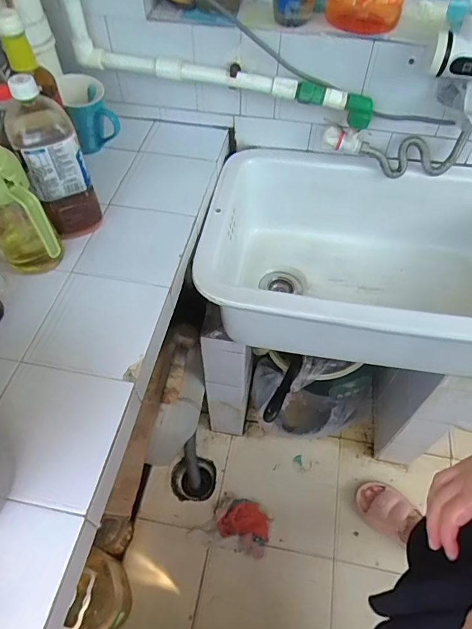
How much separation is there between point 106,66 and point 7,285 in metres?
0.429

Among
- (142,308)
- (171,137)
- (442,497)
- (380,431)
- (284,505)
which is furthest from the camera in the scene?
(380,431)

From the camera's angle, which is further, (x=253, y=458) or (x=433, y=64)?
(x=253, y=458)

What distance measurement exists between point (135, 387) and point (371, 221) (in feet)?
2.044

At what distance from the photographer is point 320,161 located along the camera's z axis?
849 mm

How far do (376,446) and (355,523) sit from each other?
9.84 inches

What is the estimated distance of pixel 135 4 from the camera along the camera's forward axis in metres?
0.695

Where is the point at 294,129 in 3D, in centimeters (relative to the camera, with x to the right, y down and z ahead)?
(11.5, -36.6, 83.3)

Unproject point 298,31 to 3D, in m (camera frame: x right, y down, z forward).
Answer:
(0.104, -0.470, 0.695)

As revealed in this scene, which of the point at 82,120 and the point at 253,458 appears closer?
the point at 82,120

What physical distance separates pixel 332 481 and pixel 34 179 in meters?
0.998

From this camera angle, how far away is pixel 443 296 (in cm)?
103.9

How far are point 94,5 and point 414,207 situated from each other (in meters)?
0.678

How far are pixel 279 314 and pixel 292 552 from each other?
2.342ft

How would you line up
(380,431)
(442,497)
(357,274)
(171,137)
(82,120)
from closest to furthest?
(442,497) → (82,120) → (171,137) → (357,274) → (380,431)

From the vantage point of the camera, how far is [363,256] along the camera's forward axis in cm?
97.5

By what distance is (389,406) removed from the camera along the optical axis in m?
1.168

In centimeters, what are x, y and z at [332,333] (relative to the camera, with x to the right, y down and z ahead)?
(14.9, 2.9, 65.7)

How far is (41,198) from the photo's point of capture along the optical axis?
58.9 cm

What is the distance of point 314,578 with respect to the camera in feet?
3.336

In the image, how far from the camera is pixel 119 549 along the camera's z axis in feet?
3.255

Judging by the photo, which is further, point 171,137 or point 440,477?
point 171,137

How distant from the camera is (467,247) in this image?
93.5cm
